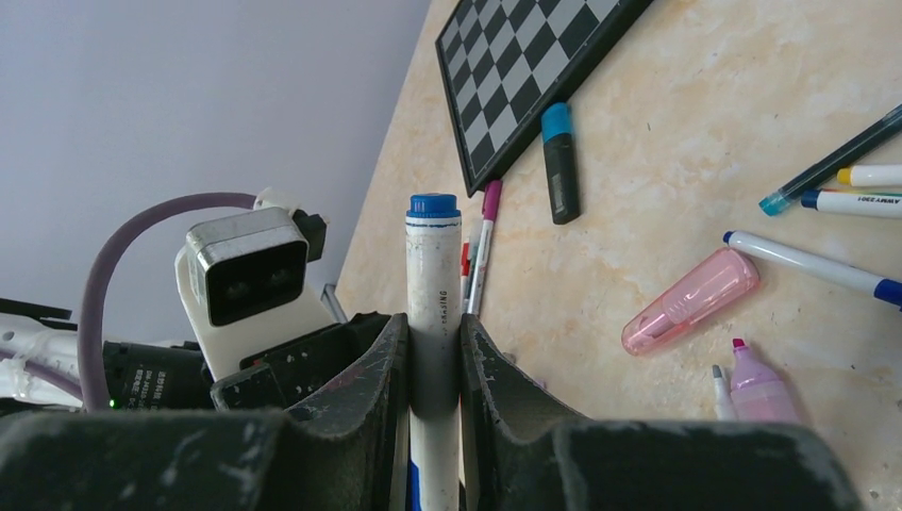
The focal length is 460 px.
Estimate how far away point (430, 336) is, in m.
0.127
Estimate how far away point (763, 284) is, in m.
0.232
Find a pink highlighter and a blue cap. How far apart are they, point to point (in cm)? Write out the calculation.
Pink highlighter: pixel (721, 279), depth ~ 23.7 cm
Blue cap: pixel (430, 204), depth ~ 12.1 cm
Difference across the image ~ 14.8 cm
Depth difference = 23.7 - 12.1 = 11.6 cm
Straight-line distance = sqrt(difference across the image**2 + depth difference**2) = sqrt(14.8**2 + 11.6**2) = 18.8 cm
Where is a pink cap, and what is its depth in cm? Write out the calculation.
Location: (493, 188)
Opposite edges: (488, 219), (494, 180)
Size in the image = sqrt((494 - 488)**2 + (219 - 180)**2) = 39 px
Physical size ~ 4.0 cm
Depth = focal length * physical size / size in the image = 460 * 4.0 / 39 = 47.2 cm
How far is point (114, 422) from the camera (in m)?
0.034
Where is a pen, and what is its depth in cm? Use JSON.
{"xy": [834, 272], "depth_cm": 20.1}
